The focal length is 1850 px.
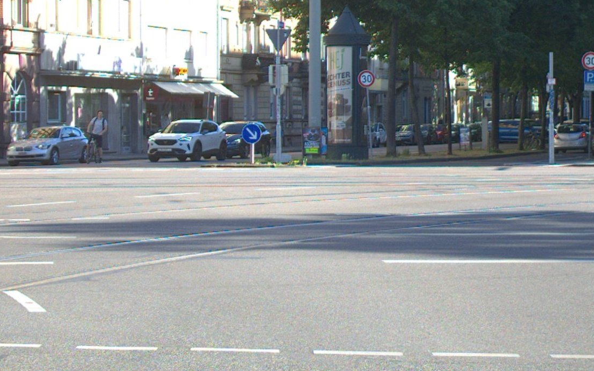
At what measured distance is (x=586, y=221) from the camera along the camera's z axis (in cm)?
2256

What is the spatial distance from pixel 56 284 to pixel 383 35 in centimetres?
5082

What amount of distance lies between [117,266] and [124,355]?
18.4 feet

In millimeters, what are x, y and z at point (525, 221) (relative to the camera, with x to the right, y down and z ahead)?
(2807, 430, 22631)

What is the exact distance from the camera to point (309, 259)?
1711 cm

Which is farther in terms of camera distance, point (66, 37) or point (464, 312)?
point (66, 37)

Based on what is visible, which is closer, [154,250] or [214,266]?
[214,266]

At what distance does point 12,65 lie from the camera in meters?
72.9

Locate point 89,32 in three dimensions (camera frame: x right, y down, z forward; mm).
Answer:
(-8965, -6581, 79664)

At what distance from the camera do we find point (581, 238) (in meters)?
20.0

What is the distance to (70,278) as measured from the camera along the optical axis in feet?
50.1

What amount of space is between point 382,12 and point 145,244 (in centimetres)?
5190

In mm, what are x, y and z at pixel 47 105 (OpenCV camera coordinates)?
(-10312, -3270, 76209)

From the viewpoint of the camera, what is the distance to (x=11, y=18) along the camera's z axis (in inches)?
2877

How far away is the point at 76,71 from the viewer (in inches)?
3014

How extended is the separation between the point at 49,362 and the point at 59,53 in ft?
221

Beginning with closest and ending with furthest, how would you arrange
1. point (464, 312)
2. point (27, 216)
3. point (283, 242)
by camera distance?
point (464, 312), point (283, 242), point (27, 216)

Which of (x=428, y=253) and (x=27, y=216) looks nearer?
(x=428, y=253)

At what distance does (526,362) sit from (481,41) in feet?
227

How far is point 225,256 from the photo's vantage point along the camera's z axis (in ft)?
57.4

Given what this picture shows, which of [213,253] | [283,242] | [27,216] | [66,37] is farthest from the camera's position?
[66,37]

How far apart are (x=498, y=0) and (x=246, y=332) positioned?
5813 cm

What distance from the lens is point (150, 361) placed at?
10.5 m
